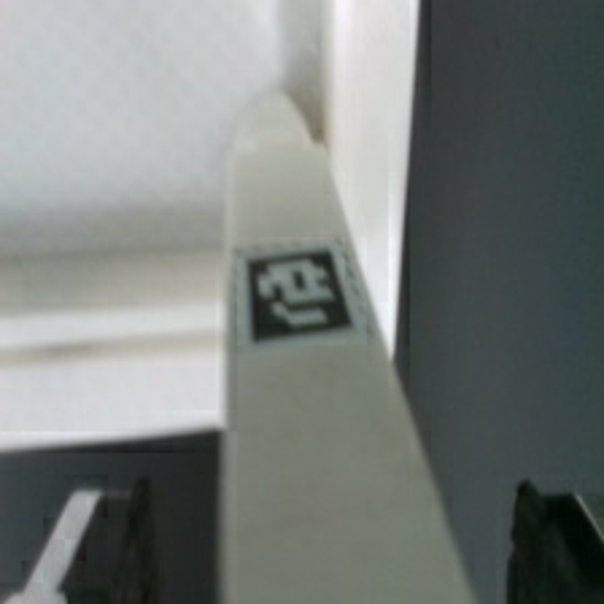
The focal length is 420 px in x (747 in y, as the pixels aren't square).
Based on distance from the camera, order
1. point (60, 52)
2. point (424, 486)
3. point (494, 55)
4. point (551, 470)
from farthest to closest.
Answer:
point (551, 470) → point (494, 55) → point (60, 52) → point (424, 486)

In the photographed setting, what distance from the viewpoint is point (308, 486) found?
68 millimetres

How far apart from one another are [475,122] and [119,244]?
0.501 feet

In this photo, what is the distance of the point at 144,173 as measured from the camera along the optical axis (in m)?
0.171

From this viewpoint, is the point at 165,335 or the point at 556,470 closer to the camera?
the point at 165,335

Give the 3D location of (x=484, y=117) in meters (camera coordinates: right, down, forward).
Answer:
(0.076, -0.043, 0.182)

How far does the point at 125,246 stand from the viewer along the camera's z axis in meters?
0.179

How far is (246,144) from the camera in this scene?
0.507ft

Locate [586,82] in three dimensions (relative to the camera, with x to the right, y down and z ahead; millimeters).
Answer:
(120, -52, 182)

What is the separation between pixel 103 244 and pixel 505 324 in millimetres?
188

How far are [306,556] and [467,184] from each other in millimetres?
155

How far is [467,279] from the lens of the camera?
20.3cm

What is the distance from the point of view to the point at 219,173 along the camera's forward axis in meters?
0.175

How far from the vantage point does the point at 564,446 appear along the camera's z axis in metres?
0.240

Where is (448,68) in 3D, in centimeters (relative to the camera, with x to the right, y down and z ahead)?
(5.8, -5.2, 17.4)

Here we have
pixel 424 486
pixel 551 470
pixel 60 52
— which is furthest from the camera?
pixel 551 470

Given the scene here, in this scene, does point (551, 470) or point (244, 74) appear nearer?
point (244, 74)

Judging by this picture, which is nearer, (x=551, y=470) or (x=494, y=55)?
(x=494, y=55)

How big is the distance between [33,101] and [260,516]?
14.4 cm

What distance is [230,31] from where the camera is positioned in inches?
6.28

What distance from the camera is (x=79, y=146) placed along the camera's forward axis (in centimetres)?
16.5

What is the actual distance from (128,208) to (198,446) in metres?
0.075

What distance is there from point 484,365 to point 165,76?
16.8 centimetres
